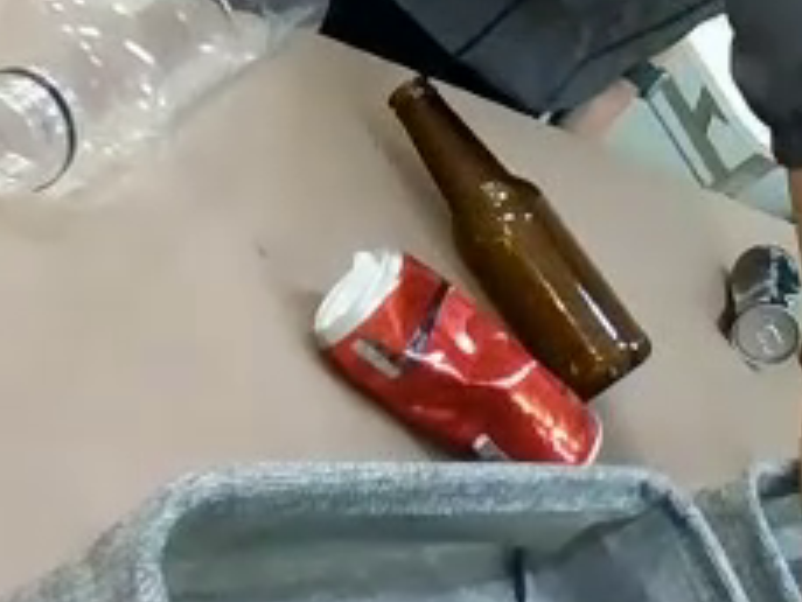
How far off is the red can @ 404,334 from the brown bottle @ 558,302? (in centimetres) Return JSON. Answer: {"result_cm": 13.9}
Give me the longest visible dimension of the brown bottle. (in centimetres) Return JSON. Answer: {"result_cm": 19.2}
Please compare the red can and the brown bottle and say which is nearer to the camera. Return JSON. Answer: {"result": "red can"}
